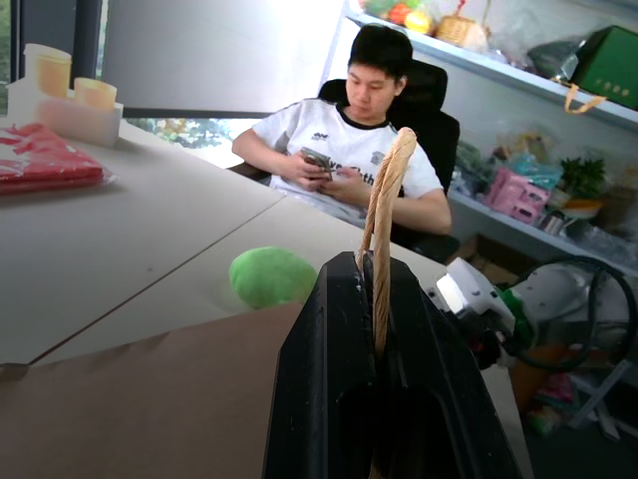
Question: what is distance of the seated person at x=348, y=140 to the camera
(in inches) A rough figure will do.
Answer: 45

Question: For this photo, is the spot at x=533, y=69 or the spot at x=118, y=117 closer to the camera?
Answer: spot at x=118, y=117

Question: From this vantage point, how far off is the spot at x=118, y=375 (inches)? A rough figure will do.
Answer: 10

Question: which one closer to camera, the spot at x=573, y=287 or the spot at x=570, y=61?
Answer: spot at x=573, y=287

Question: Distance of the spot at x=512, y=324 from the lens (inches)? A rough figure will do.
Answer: 12

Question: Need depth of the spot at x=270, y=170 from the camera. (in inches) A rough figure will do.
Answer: 43

